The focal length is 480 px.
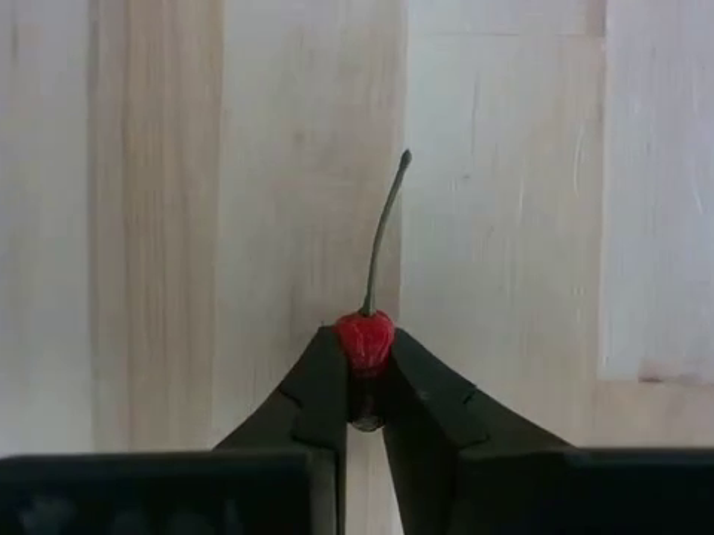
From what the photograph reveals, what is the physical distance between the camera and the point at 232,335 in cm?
11.5

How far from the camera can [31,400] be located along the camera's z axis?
114 millimetres

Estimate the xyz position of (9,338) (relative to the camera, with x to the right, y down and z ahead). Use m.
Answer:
(-0.086, 0.018, 0.114)

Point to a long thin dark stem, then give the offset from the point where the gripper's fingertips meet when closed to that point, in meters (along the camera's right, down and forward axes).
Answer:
(383, 223), offset (0.003, -0.028, 0.006)

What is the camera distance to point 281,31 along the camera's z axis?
0.116m

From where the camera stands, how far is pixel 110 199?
11.4cm

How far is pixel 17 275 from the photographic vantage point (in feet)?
0.374

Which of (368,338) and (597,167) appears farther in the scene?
(597,167)

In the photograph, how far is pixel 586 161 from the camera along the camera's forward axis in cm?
11.7

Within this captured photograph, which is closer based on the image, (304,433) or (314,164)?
(304,433)

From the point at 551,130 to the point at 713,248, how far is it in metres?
0.046

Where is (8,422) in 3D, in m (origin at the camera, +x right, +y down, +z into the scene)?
(-0.087, 0.039, 0.113)

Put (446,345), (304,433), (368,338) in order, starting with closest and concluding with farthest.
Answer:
(304,433)
(368,338)
(446,345)

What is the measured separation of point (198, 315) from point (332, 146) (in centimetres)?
5.2

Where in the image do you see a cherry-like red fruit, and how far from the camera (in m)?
[365,341], 0.096 m

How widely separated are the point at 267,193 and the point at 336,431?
0.219ft

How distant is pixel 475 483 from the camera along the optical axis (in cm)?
5.3

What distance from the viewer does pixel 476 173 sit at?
0.381ft

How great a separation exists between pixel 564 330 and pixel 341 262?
5.5cm
